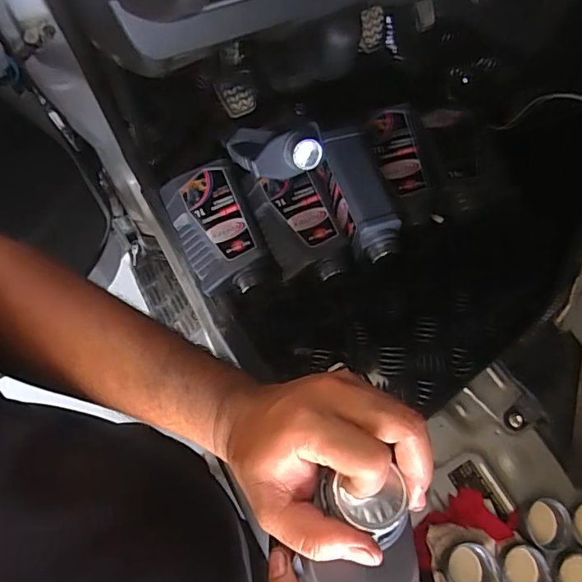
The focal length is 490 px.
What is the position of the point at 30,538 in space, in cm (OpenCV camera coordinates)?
(-11.4, 10.9, 21.0)

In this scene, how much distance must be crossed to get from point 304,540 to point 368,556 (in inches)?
1.29

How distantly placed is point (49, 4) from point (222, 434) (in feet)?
1.688

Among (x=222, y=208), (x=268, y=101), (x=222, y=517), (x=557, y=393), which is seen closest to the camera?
(x=222, y=517)

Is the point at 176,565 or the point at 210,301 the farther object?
the point at 210,301

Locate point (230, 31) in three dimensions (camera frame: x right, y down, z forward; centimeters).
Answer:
(-5.6, -24.0, 47.4)

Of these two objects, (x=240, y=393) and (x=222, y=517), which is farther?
(x=222, y=517)

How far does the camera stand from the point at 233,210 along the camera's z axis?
77.4cm

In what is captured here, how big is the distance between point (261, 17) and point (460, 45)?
615 millimetres

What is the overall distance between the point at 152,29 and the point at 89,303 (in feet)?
0.792

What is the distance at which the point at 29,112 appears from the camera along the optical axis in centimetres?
58.9

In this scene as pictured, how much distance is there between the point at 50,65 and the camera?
0.655 metres

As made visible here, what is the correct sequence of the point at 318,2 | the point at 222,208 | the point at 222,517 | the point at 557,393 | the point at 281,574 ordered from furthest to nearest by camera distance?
the point at 222,208, the point at 557,393, the point at 318,2, the point at 222,517, the point at 281,574

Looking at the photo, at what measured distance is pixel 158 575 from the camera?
0.274 meters

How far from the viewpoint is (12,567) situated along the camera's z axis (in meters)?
0.196

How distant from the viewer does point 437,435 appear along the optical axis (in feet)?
1.771

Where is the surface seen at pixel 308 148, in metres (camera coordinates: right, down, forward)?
(0.025, -0.197, 0.700)

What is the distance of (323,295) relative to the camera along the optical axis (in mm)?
742

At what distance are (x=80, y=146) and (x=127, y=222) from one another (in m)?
0.237

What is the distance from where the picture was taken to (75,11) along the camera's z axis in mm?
530

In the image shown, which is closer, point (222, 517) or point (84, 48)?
point (222, 517)

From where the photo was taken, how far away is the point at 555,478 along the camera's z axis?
1.701ft

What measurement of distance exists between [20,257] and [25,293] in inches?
1.27
